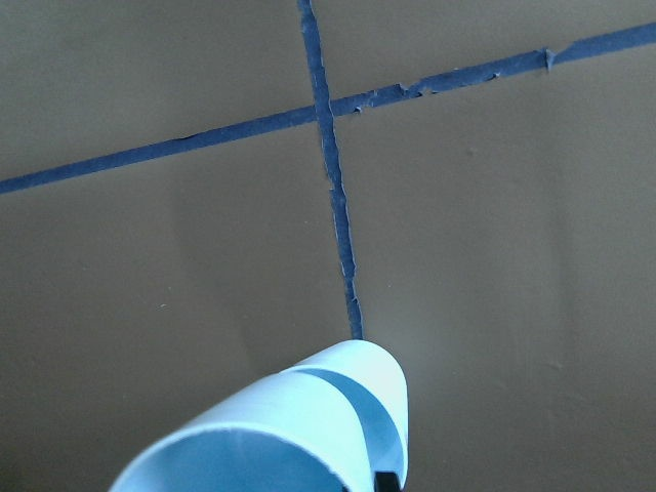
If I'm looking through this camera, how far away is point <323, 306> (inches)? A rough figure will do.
~12 in
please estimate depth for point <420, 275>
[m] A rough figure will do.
~0.28 m
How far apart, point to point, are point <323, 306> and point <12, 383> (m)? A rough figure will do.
~0.27 m
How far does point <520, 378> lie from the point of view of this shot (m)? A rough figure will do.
~0.27 m
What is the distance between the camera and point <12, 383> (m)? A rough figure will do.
~0.37 m
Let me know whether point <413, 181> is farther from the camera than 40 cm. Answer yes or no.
No
